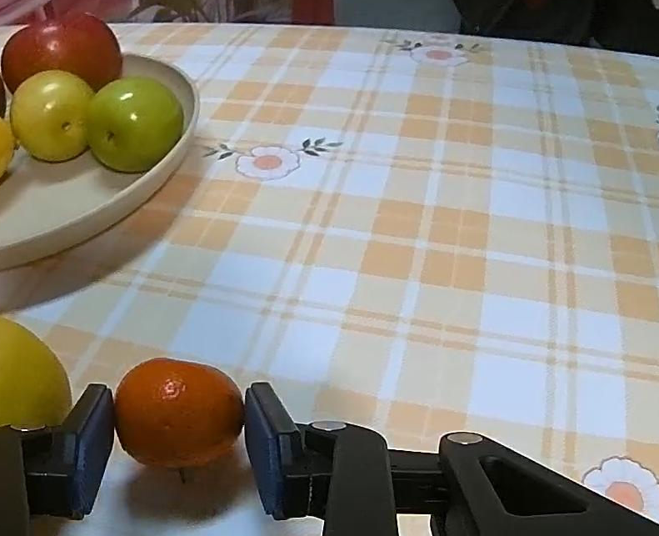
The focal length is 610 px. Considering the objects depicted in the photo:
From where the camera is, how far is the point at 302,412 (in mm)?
196

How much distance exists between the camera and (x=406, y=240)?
257mm

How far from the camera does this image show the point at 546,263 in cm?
24.5

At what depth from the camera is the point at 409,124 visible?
326 mm

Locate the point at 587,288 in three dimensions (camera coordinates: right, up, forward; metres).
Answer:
(0.104, -0.008, 0.234)

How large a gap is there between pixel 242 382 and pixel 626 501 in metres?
0.133

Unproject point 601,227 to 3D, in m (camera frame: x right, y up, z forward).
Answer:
(0.124, 0.017, 0.261)

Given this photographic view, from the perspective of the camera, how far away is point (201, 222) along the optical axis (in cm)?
26.9

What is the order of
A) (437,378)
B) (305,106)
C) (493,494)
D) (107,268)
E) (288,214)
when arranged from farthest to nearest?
1. (305,106)
2. (288,214)
3. (107,268)
4. (437,378)
5. (493,494)

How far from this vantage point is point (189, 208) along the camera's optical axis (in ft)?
0.905

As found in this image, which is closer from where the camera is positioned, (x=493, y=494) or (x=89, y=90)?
(x=493, y=494)

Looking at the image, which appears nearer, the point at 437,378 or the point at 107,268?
the point at 437,378

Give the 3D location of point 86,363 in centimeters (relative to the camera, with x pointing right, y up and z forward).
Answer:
(-8.6, -3.5, 21.0)

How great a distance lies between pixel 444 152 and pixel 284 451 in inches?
8.95

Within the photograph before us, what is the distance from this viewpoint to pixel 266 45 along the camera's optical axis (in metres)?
0.415

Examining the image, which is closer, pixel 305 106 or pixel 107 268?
pixel 107 268

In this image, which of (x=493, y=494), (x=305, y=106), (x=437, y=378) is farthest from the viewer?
(x=305, y=106)

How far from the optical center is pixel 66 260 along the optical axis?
0.250 m

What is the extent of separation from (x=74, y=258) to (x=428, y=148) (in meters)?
0.178

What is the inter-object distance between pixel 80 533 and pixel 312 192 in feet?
0.585

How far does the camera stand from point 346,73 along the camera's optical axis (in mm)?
376

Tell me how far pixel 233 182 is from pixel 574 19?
1.098 m

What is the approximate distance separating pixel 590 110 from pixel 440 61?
0.104 metres
